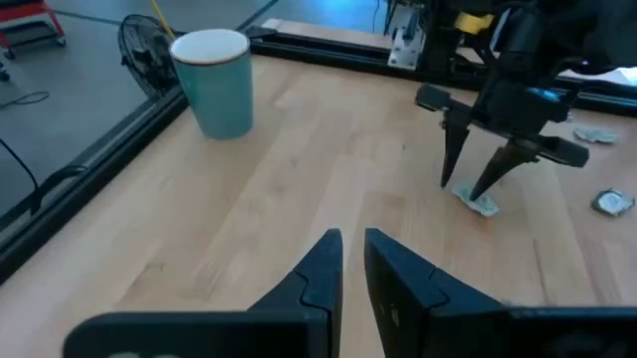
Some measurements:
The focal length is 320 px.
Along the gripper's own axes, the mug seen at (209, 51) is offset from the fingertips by 140 mm to the left, 71 mm up and 301 mm forward.
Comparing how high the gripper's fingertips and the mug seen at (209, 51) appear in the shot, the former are lower.
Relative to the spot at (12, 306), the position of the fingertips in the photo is higher.
